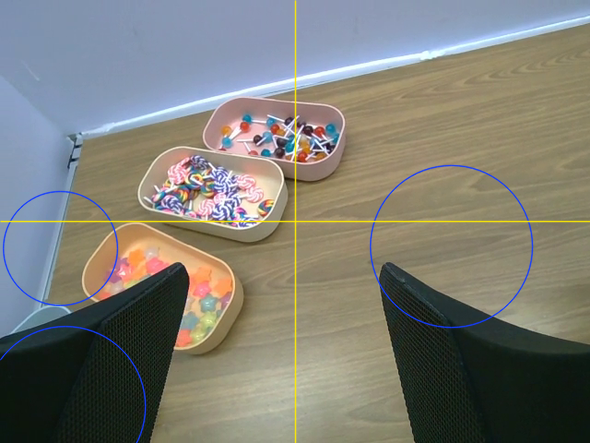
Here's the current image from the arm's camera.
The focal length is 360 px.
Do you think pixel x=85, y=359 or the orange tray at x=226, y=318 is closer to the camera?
Pixel x=85, y=359.
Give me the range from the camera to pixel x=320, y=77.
57.3cm.
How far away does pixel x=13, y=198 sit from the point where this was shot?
49.8cm.
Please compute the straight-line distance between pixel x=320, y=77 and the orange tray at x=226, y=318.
40.2cm.
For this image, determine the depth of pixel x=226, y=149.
51.7cm.
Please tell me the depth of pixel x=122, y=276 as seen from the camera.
44.2cm.
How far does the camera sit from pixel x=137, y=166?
54.7cm.
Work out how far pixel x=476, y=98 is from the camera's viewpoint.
49.6cm.
